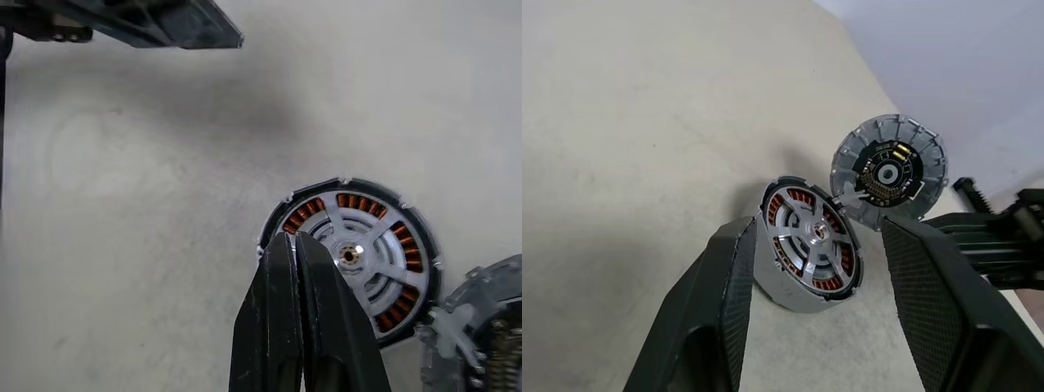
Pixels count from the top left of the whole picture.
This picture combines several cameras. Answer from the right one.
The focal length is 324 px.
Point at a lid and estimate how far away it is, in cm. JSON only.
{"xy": [890, 167], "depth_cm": 23.1}
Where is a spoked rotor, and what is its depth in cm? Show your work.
Location: (813, 238)
Edge pixels: (786, 185), (836, 293)
Apparent size = √((836 − 786)² + (293 − 185)²) = 119 px
True size ≈ 7.6 cm
Depth = focal length × true size / apparent size = 324 × 7.6 / 119 = 20.7 cm
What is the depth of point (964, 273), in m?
0.067
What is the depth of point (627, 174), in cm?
16.8
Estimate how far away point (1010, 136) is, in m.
0.876
